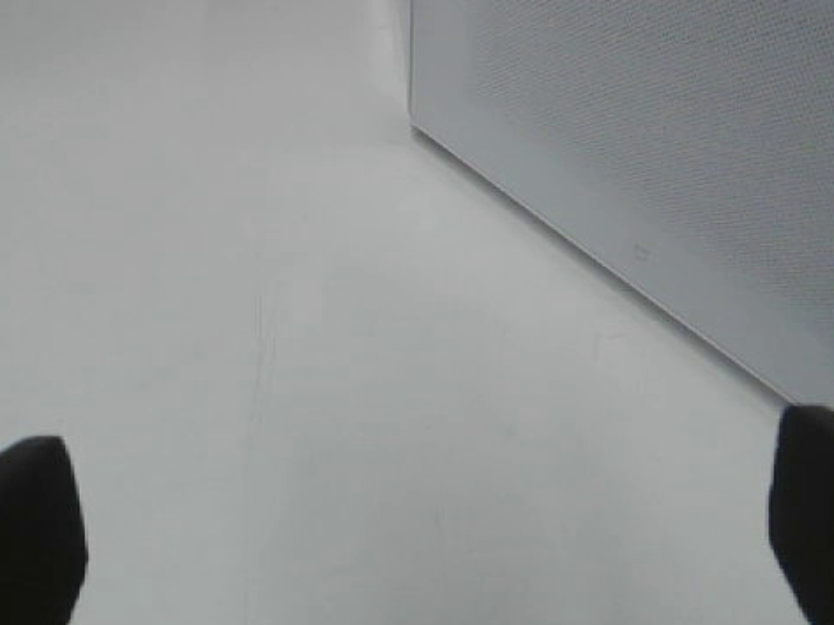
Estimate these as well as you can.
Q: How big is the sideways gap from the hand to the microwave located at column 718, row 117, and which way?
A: 11.8 cm to the right.
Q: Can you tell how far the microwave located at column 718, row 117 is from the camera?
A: 34.8 cm.
